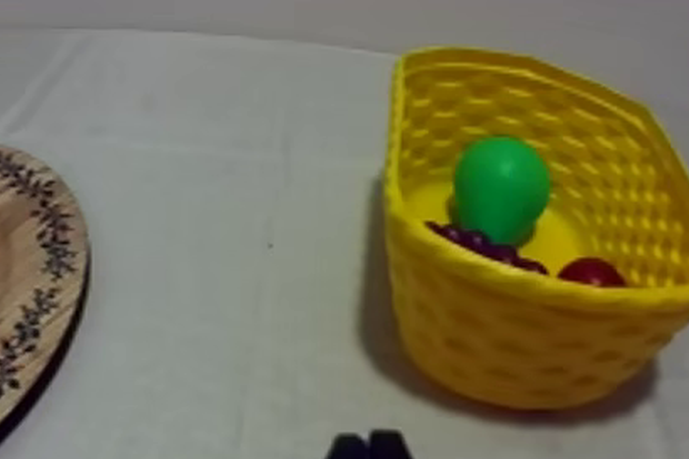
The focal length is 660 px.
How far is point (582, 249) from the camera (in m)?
0.43
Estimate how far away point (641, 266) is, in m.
0.37
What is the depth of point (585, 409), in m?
0.35
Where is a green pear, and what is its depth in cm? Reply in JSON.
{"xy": [499, 187], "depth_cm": 38.0}
